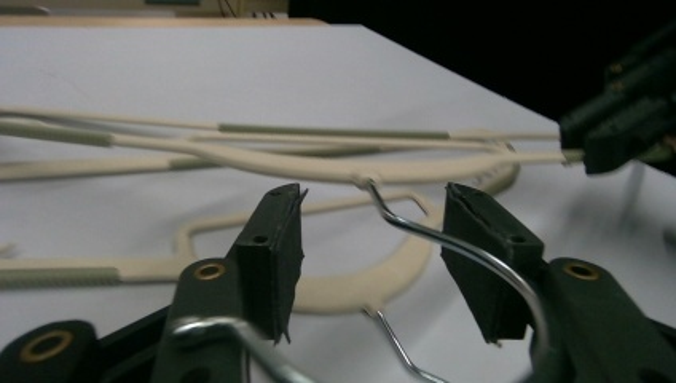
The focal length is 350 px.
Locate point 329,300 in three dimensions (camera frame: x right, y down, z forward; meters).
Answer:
(-0.003, 0.050, 0.155)

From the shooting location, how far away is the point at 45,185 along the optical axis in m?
0.171

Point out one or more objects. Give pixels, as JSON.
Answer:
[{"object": "metal hook", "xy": [413, 229]}]

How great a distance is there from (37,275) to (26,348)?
0.104 metres

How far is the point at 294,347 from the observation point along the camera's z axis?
0.451ft

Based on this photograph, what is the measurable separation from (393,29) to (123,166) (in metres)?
0.968

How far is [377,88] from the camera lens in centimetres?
37.5

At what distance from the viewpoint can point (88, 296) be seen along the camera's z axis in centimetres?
13.4

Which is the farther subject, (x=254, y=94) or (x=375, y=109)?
(x=375, y=109)

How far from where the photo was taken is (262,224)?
0.081 m

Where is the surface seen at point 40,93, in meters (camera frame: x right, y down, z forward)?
(-0.199, -0.065, 0.230)

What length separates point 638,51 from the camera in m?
0.199

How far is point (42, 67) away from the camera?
255 mm

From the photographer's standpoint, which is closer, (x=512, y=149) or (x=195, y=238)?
(x=195, y=238)

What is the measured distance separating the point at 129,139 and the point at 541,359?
0.725ft

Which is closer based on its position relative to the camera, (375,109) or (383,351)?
(383,351)

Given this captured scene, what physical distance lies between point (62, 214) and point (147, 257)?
5.0 centimetres

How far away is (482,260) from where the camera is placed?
0.254 feet
